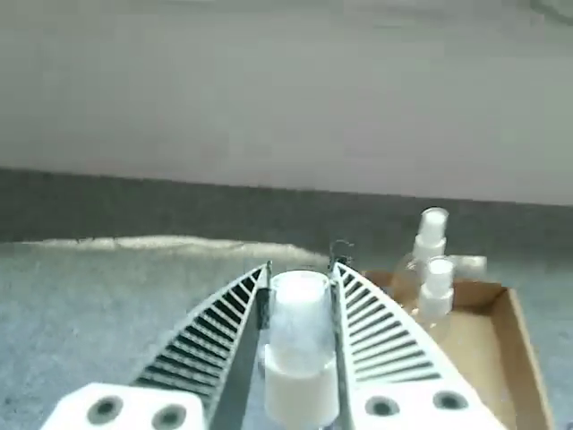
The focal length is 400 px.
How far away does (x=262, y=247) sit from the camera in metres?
0.47

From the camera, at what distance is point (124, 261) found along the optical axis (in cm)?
45.1

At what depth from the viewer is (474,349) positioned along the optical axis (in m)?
0.40

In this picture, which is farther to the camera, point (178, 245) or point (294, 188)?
point (294, 188)

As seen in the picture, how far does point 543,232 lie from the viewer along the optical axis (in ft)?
1.69

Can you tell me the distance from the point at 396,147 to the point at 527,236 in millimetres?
201

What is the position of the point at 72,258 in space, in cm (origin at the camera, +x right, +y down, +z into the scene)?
(-23.7, 4.9, 45.0)

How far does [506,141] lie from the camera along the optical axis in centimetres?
48.0

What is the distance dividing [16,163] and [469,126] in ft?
1.88

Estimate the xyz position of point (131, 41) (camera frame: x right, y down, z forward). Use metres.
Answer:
(-0.157, -0.175, 0.413)

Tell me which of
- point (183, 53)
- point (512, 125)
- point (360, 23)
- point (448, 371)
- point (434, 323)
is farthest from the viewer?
point (512, 125)

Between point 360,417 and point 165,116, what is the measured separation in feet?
1.51

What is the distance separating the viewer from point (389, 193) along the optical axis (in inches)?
21.46

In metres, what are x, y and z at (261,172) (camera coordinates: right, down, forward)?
(-0.032, -0.055, 0.531)

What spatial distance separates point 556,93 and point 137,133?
0.47m

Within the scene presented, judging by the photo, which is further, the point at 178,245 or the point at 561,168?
the point at 561,168

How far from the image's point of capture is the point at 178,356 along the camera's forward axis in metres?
0.09

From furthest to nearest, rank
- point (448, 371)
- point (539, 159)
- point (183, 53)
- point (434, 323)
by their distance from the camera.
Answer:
point (539, 159), point (183, 53), point (434, 323), point (448, 371)

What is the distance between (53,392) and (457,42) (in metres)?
0.50

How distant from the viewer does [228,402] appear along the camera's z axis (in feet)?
0.30

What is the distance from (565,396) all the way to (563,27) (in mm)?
346

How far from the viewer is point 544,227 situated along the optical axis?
0.52 m

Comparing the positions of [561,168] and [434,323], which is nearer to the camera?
[434,323]
